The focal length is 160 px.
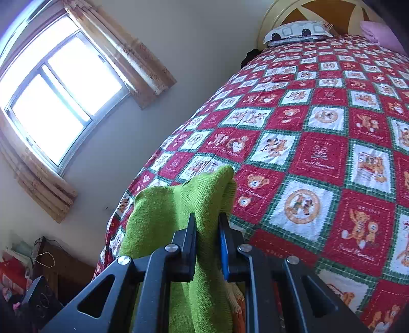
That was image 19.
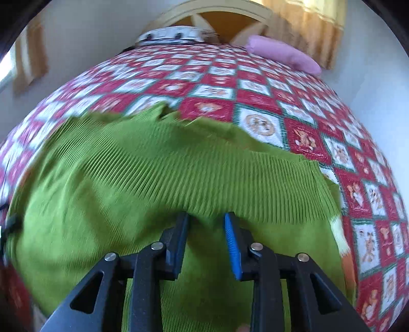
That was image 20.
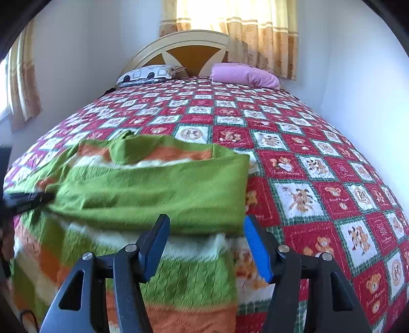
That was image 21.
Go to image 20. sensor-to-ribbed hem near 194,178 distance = 12.9 centimeters
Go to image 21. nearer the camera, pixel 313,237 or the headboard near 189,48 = pixel 313,237
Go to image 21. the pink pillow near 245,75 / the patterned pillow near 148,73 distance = 81.3 centimeters
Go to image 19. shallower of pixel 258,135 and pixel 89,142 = pixel 258,135
